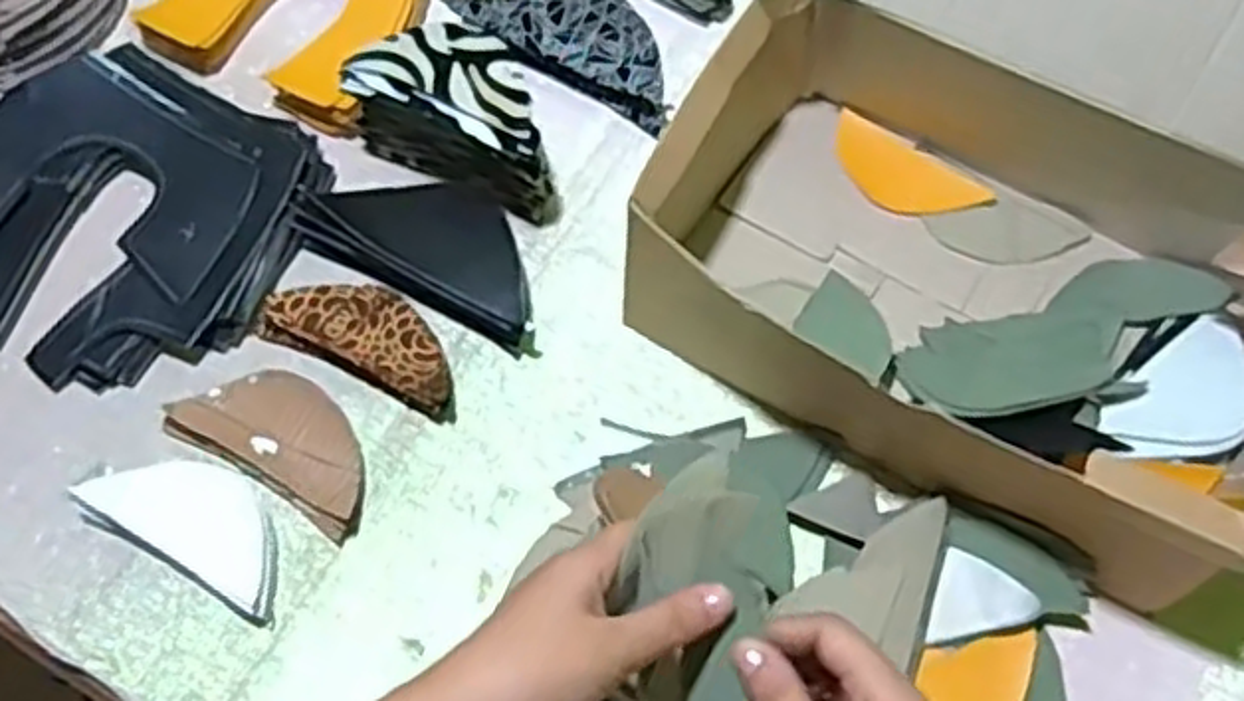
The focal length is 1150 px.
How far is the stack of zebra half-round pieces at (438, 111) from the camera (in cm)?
66.7
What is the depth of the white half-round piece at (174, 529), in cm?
58.2
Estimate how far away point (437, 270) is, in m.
0.632
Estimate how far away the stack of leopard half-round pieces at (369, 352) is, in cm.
63.2
